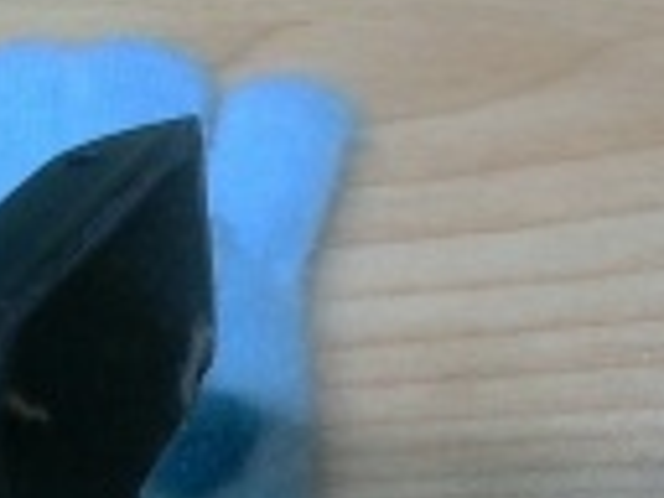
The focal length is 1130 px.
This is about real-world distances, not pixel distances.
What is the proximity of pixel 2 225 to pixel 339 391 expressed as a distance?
6.8cm

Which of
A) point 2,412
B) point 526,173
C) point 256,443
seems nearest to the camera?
point 2,412

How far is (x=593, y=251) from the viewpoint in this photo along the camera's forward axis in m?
0.150

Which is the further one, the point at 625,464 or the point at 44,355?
the point at 625,464

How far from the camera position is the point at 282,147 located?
0.513 ft

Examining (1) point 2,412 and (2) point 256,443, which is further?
(2) point 256,443

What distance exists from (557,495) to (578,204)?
0.143 ft

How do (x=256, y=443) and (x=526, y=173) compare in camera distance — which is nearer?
(x=256, y=443)

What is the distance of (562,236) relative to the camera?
152 millimetres

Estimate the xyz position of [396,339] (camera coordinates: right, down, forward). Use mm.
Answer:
(9, 11, 144)

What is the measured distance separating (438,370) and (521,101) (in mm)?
49

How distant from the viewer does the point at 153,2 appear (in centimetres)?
18.9

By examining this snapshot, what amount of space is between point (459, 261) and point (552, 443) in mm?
29

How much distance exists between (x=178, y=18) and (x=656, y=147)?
7.9 cm

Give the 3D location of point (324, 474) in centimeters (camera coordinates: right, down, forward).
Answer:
(0.0, 2.5, 13.4)

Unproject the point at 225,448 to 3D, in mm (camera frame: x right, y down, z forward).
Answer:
(-10, 20, 123)

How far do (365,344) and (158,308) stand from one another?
0.196ft

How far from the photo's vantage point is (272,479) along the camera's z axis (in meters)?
0.122

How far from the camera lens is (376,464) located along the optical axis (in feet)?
0.439

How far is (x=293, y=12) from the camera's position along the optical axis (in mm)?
185

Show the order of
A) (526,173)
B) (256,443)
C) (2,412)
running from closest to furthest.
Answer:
(2,412)
(256,443)
(526,173)

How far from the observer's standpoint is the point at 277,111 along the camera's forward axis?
6.36 inches

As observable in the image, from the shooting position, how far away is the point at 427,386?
0.456 feet
